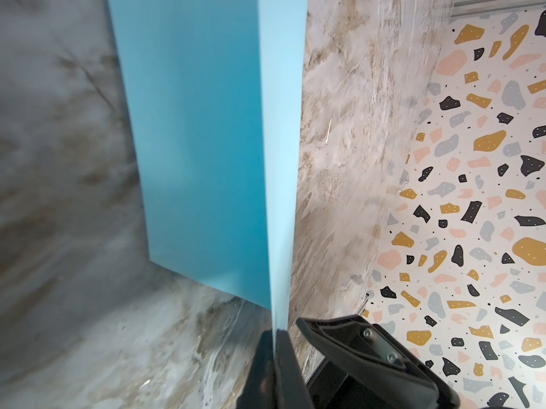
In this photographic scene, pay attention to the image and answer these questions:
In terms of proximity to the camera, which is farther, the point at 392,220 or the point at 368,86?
the point at 392,220

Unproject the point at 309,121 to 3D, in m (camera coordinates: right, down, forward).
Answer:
(0.025, -0.052, 0.158)

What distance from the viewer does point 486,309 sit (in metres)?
0.55

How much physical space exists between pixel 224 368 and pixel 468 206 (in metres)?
0.68

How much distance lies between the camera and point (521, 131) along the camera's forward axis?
1.713ft

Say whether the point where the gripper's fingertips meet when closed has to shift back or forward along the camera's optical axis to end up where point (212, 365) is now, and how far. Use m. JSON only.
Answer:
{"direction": "forward", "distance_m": 0.047}

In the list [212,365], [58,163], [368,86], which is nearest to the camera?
[58,163]

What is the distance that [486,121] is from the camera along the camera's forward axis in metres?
0.55

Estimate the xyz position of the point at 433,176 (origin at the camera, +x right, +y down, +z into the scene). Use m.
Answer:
(0.427, -0.068, 0.606)

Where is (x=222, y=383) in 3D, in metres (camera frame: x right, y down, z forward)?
(-0.034, 0.114, 0.152)

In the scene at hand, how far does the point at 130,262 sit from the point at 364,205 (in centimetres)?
32.4

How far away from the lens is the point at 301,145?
158 mm

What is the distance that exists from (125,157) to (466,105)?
75.6cm

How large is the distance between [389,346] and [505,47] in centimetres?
73.7

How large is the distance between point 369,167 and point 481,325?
0.57 meters

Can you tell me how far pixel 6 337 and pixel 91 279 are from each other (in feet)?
0.07

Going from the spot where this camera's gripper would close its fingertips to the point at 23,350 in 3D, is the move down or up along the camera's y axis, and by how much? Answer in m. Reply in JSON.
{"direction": "up", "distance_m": 0.016}

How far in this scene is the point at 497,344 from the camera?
1.766 ft

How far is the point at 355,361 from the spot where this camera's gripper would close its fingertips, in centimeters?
5.4

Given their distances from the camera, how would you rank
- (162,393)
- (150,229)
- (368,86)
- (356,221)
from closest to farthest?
(150,229)
(162,393)
(368,86)
(356,221)

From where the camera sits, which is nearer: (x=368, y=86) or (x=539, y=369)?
(x=368, y=86)

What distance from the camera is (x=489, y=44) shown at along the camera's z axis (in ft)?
1.81

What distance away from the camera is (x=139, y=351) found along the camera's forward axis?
0.313 ft

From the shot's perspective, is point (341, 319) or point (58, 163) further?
point (341, 319)

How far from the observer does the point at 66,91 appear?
0.06 m

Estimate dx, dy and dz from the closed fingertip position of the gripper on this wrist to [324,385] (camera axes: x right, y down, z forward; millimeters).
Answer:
(37, 71, 73)

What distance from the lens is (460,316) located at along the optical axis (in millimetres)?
578
